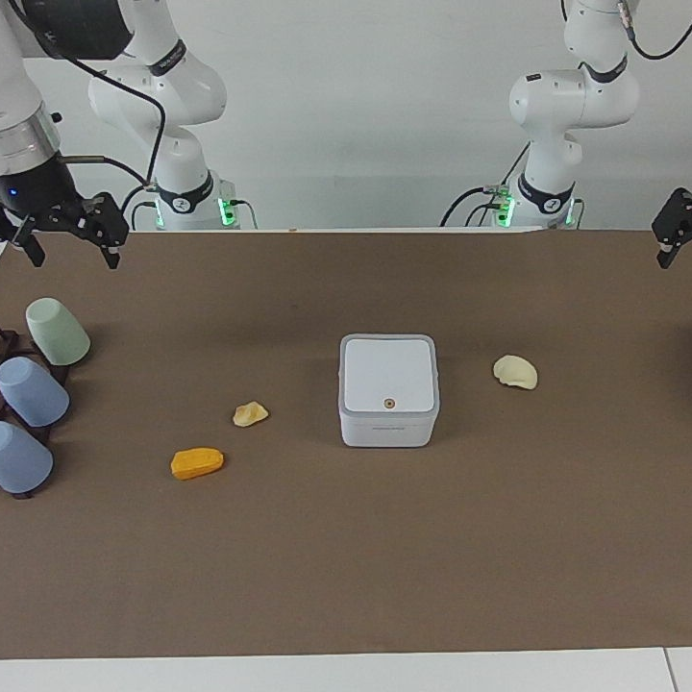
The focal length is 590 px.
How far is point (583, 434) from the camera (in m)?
0.974
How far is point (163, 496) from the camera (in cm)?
90.0
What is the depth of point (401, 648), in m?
0.786
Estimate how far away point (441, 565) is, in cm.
84.8
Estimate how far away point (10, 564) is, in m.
0.836
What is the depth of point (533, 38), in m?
1.558
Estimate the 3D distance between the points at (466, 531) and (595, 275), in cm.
59.6
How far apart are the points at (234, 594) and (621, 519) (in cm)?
58.1
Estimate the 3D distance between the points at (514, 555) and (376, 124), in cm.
133.4
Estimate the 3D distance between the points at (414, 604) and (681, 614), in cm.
37.1
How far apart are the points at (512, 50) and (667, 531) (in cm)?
128.5
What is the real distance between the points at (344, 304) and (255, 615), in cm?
56.4
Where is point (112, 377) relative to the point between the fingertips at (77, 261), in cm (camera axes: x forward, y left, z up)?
29.3, 8.5, -15.8
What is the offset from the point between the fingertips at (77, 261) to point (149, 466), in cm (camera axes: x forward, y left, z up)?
19.9, -1.4, -29.3
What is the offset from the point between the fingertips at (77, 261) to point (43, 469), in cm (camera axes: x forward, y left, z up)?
15.9, 13.0, -28.9
